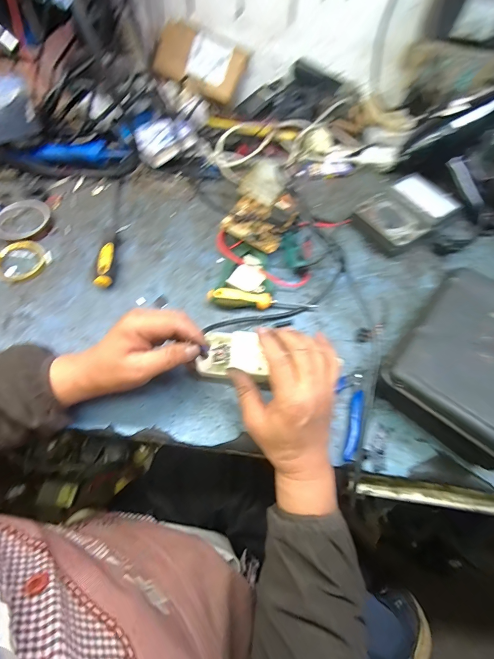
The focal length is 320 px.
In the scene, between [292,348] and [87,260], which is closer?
[292,348]

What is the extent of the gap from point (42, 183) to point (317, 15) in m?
0.656

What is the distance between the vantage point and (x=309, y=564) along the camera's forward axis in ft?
1.030

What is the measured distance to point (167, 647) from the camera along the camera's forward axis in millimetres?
272

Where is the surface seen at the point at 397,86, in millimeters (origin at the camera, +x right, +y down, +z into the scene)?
(345, -557, 706)

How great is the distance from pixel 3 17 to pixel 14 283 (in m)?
0.427

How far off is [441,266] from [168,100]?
0.640 m

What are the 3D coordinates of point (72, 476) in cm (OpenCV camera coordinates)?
(-58.2, 48.4, 110.0)

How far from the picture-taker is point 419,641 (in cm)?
58.0

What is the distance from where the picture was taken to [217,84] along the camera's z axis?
672 millimetres

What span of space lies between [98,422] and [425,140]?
0.722m

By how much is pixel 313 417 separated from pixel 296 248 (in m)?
0.280

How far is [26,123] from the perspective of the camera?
0.547 metres

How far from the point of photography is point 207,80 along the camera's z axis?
663 mm

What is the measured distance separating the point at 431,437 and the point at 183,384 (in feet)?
1.067

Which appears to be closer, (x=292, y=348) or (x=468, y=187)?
(x=292, y=348)

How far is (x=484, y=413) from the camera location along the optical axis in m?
0.347

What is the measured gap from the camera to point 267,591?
0.341 meters

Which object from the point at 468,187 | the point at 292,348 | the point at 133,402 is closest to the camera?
the point at 292,348

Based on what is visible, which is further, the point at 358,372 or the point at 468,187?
the point at 468,187

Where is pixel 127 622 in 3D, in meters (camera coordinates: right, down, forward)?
(-0.091, 0.222, 0.258)

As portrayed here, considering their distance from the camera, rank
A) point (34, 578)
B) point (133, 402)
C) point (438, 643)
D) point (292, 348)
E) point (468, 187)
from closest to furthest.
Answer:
1. point (34, 578)
2. point (292, 348)
3. point (133, 402)
4. point (468, 187)
5. point (438, 643)

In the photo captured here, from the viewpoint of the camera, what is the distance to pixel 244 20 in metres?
0.645
